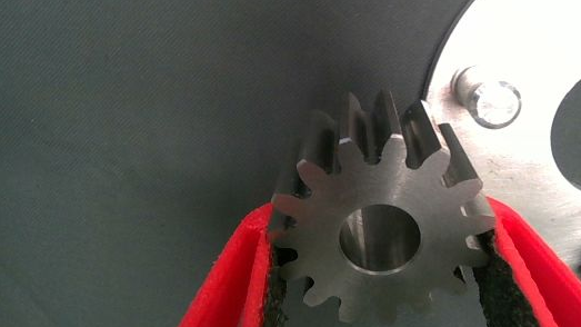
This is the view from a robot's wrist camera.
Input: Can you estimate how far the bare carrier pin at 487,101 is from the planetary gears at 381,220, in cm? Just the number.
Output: 6.1
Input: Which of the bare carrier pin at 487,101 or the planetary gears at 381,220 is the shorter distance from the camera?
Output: planetary gears
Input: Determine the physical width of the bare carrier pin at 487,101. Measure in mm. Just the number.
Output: 14
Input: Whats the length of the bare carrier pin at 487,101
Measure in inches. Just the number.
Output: 0.9
